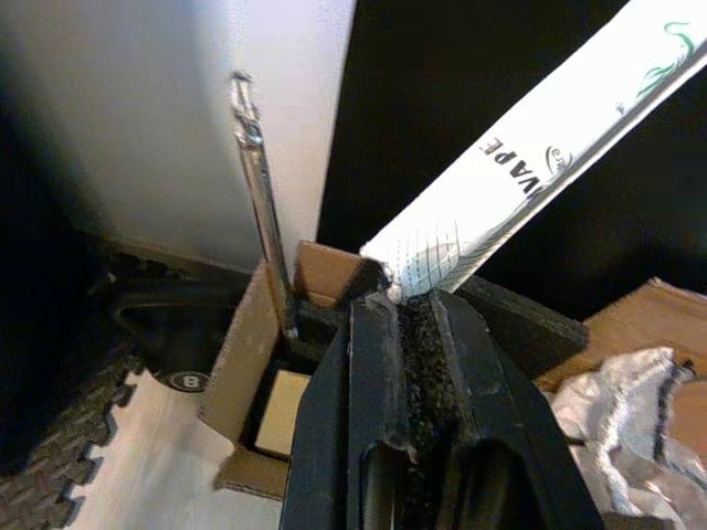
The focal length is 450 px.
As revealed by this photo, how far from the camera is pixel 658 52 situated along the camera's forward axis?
0.092 meters

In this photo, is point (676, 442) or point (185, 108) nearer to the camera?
point (676, 442)

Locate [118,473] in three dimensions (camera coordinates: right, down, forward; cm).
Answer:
(-34.5, 31.8, 65.3)

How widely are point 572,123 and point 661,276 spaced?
0.327 meters

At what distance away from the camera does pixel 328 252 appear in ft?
1.420

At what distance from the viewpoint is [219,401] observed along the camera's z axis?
1.228 ft

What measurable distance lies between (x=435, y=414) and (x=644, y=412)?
416 mm

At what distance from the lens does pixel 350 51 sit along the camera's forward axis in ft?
0.894

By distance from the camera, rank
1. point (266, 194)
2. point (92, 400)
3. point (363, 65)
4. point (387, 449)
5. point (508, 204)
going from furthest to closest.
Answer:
1. point (92, 400)
2. point (266, 194)
3. point (363, 65)
4. point (508, 204)
5. point (387, 449)

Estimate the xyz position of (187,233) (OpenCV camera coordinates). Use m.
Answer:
(-0.292, -0.042, 0.788)

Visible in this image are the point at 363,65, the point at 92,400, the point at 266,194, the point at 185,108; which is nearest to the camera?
the point at 363,65

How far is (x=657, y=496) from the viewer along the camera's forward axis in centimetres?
36.1

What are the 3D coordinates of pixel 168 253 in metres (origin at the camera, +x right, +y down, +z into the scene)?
(-0.344, -0.008, 0.835)

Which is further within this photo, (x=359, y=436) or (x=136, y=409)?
(x=136, y=409)

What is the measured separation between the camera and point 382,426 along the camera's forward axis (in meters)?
0.063

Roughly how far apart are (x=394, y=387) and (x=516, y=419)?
0.018 m

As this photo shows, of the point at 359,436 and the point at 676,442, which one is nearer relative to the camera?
the point at 359,436

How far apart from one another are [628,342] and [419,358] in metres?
0.411

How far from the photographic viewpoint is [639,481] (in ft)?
1.223

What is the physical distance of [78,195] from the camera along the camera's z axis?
2.533ft

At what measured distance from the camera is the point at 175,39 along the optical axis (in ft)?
1.486

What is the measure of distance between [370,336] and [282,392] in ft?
1.211

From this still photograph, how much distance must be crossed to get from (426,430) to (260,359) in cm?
38.9
